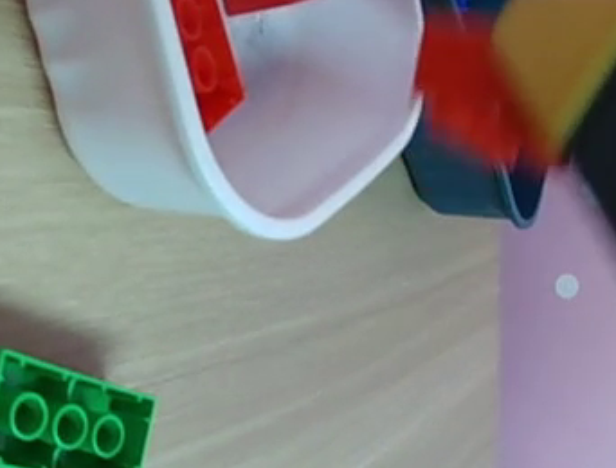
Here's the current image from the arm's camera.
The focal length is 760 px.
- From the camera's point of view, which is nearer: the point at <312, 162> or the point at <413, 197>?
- the point at <312, 162>
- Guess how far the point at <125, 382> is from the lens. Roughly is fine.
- roughly 25 centimetres
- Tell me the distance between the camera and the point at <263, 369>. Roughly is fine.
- roughly 32 centimetres
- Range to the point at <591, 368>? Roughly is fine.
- roughly 66 centimetres
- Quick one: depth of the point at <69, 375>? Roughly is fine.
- roughly 20 centimetres
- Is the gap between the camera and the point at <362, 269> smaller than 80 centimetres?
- yep
